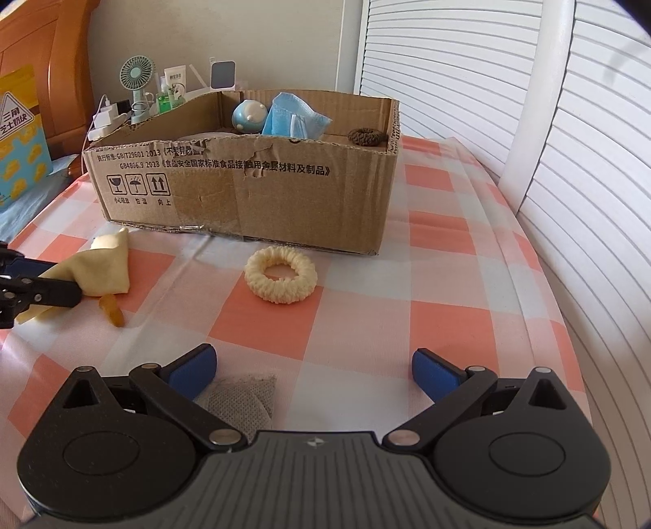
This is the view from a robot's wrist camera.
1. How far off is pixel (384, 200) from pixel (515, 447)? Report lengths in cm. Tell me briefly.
About 14.6 centimeters apart.
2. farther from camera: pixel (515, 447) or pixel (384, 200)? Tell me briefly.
Pixel (384, 200), it's more distant.
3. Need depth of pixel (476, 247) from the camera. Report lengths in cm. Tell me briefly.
The camera is 22.4 centimeters from pixel (476, 247).
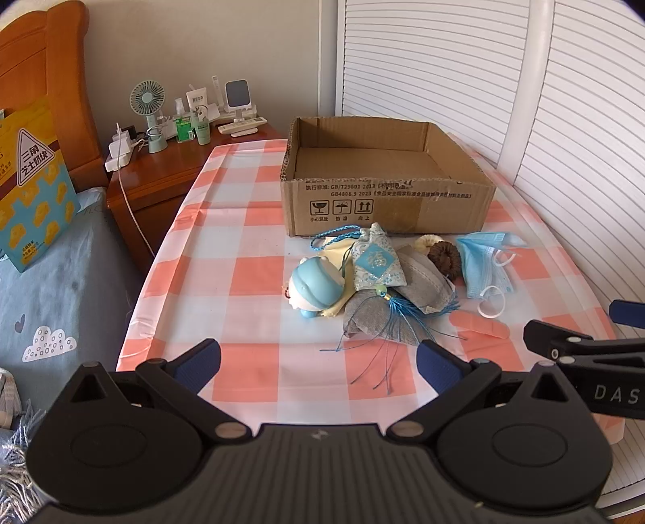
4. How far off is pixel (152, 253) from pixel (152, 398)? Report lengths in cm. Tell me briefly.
About 70.6 centimeters apart.
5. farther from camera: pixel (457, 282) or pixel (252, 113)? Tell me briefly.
Pixel (252, 113), it's more distant.
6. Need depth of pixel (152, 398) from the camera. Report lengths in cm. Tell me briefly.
The camera is 7.2 centimeters from pixel (152, 398).
